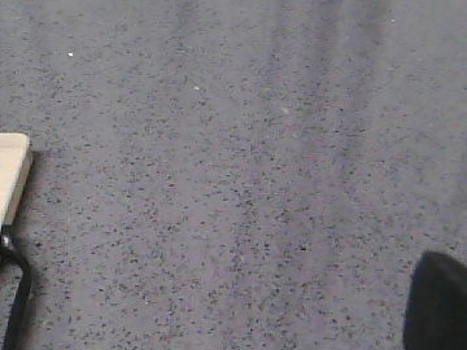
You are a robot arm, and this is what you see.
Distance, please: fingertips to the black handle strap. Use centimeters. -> About 24.1 centimetres from the black handle strap.
